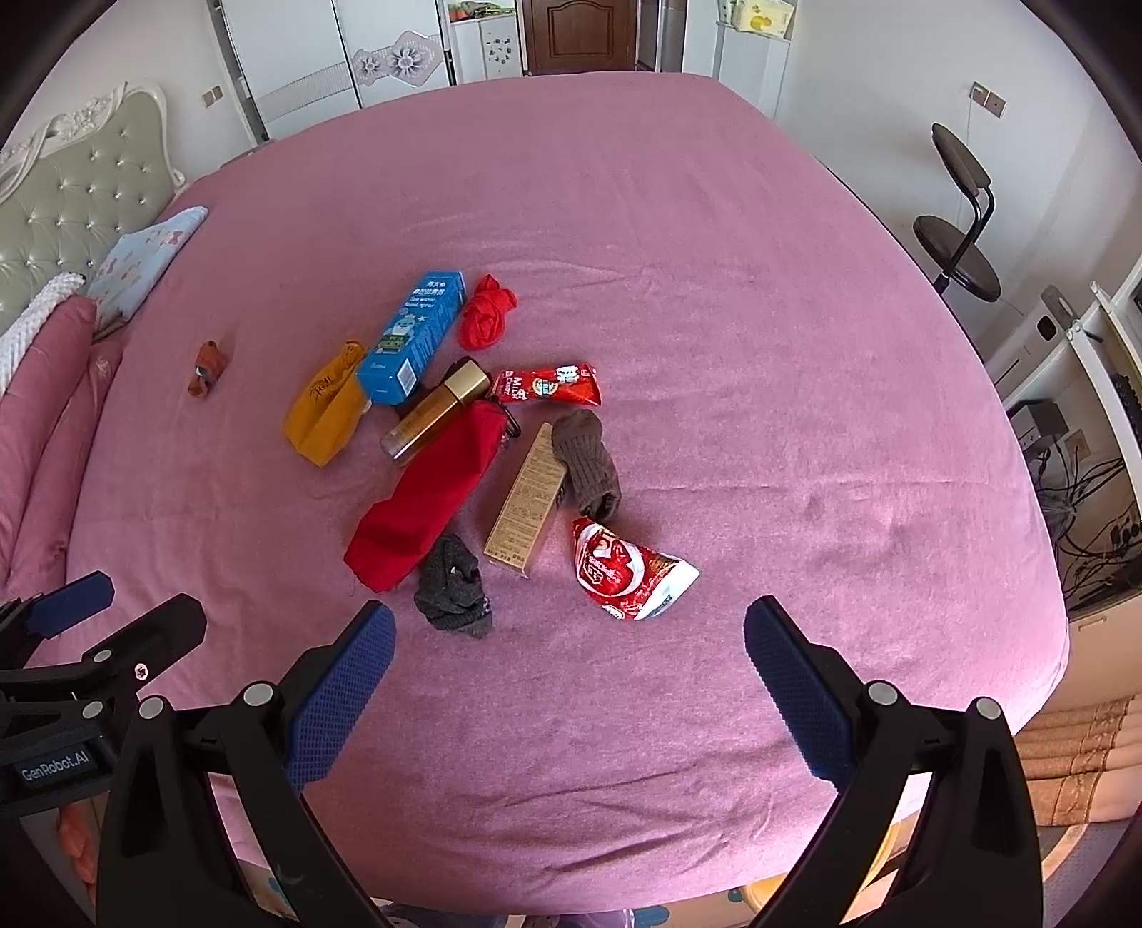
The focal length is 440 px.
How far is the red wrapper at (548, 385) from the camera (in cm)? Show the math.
Real size ≈ 10.0 cm
Opposite edges: (493, 385), (597, 385)
Size in the image = 597 - 493 = 104 px
Distance from the camera = focal length · real size / size in the image = 440 · 10.0 / 104 = 42.3 cm
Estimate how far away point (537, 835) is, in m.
0.25
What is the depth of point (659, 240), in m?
0.52
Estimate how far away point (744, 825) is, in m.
0.24
